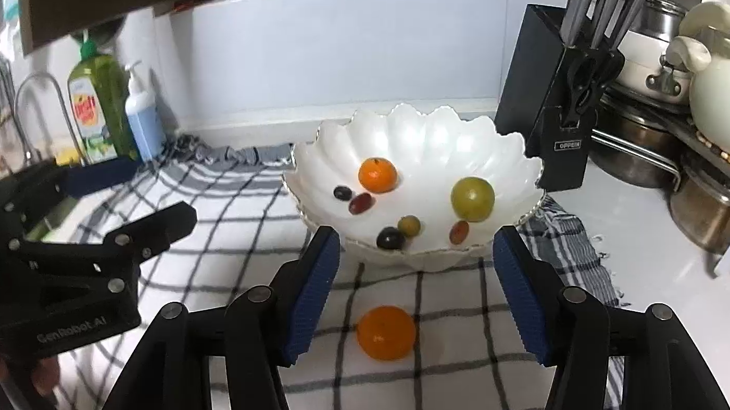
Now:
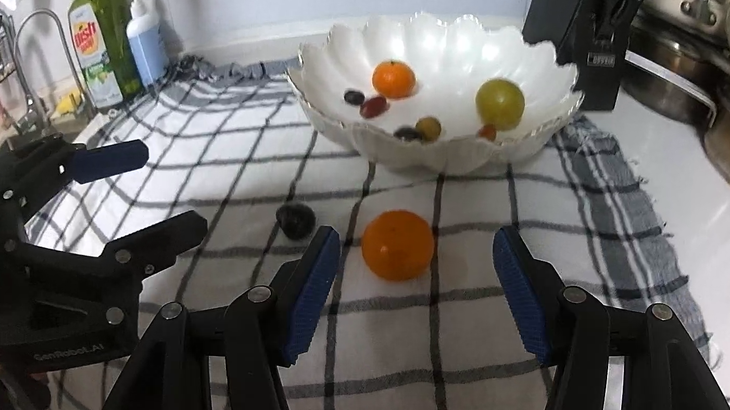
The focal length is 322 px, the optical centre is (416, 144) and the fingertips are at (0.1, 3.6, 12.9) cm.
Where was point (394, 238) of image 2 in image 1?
[383, 330]
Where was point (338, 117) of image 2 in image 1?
[328, 217]
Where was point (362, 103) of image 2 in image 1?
[350, 200]
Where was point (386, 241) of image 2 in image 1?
[377, 332]
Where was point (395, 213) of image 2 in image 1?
[383, 309]
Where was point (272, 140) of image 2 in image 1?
[271, 232]
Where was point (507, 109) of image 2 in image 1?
[478, 205]
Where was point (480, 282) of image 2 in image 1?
[454, 358]
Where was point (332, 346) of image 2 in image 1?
out of view
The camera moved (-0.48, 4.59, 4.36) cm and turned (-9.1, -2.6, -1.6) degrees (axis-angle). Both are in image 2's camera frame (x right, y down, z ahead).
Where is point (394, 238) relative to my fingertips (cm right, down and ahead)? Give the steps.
In image 1: (383, 330)
Lens distortion: too large to triangulate
Depth ≈ 18.2 cm
Right of the camera ≈ -1.3 cm
Down from the camera ≈ 5.5 cm
Offset = (right, down, depth) - fingertips = (-1.3, 5.5, 18.2) - (0.1, 3.6, 12.9) = (-1.4, 1.9, 5.3) cm
If I closed now, would that point be between the fingertips? no
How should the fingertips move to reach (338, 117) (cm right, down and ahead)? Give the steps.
In image 1: (328, 217)
Lens distortion: too large to triangulate
Depth ≈ 30.6 cm
Right of the camera ≈ -7.6 cm
Down from the camera ≈ -2.6 cm
Offset = (right, down, depth) - fingertips = (-7.6, -2.6, 30.6) - (0.1, 3.6, 12.9) = (-7.7, -6.2, 17.7) cm
If I closed now, would that point be between the fingertips? no
